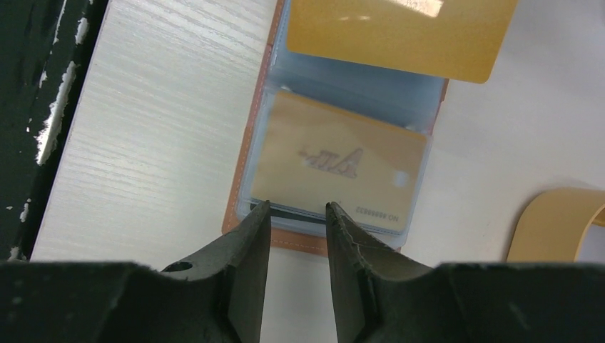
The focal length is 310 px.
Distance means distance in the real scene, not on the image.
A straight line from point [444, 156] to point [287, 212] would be 10.9 centimetres long.
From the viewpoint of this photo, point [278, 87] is 15.2 centimetres away.
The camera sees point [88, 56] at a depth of 13.6 centimetres.
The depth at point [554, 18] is 20.6 centimetres.
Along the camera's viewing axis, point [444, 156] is 19.3 centimetres out.
